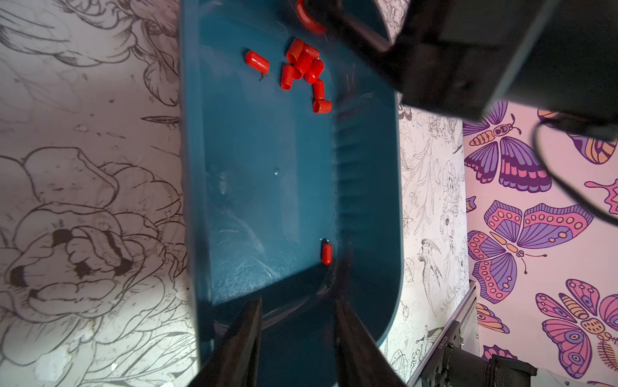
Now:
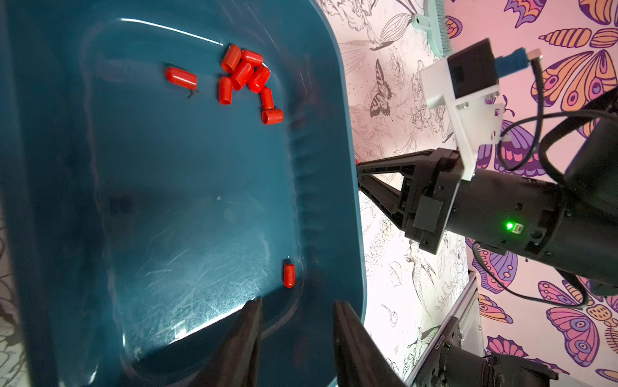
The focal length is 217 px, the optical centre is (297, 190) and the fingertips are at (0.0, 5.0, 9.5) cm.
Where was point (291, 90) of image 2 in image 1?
[339, 84]
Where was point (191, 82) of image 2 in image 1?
[265, 66]
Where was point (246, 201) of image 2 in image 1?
[294, 179]
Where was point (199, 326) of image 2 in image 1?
[255, 286]
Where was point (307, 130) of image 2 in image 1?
[351, 121]
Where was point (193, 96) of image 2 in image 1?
[263, 79]
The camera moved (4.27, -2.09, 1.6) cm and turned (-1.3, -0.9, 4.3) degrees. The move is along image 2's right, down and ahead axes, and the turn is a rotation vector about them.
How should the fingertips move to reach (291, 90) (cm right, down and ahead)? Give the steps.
Same point in image 1: (339, 84)
Lens distortion: small
Without the rotation = (339, 84) rotated by (1.3, 0.9, -4.3) degrees = (335, 74)
Shift in x = 335 - 291 = 44 px
Pixels from centre = 335 - 297 = 38 px
Depth = (focal length * move right - pixels from centre * move ahead) / shift = (217 * 4.27 - 38 * 1.6) / 44 = (926.59 - 60.8) / 44 = 865.79 / 44 = 19.7 cm
Right of the camera ~ -0.6 cm
Down from the camera ~ -8.5 cm
From the fingertips = (right, down, depth) - fingertips = (-0.6, -8.5, 19.7) - (0.0, 5.0, 9.5) = (-0.6, -13.5, 10.2) cm
Is that point where the fingertips would close? no
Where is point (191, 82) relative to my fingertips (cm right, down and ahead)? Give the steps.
Same point in image 1: (265, 66)
Lens distortion: small
Without the rotation = (265, 66) rotated by (1.3, 0.9, -4.3) degrees = (259, 62)
Shift in x = 259 - 191 = 68 px
Pixels from centre = 259 - 297 = -38 px
Depth = (focal length * move right - pixels from centre * move ahead) / shift = (217 * 4.27 - (-38) * 1.6) / 68 = (926.59 - (-60.8)) / 68 = 987.39 / 68 = 14.5 cm
Right of the camera ~ -7.1 cm
Down from the camera ~ -6.8 cm
From the fingertips = (right, down, depth) - fingertips = (-7.1, -6.8, 14.5) - (0.0, 5.0, 9.5) = (-7.1, -11.8, 5.0) cm
Is that point where the fingertips would close? no
